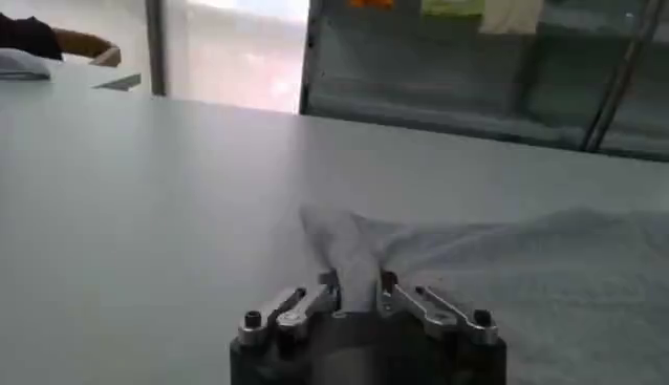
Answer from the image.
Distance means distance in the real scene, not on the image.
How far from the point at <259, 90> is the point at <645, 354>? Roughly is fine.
168 centimeters

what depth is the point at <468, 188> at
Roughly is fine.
38 centimeters

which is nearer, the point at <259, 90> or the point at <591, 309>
the point at <591, 309>

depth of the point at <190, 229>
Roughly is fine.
24 centimeters

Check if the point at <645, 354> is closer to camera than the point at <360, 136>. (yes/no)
yes

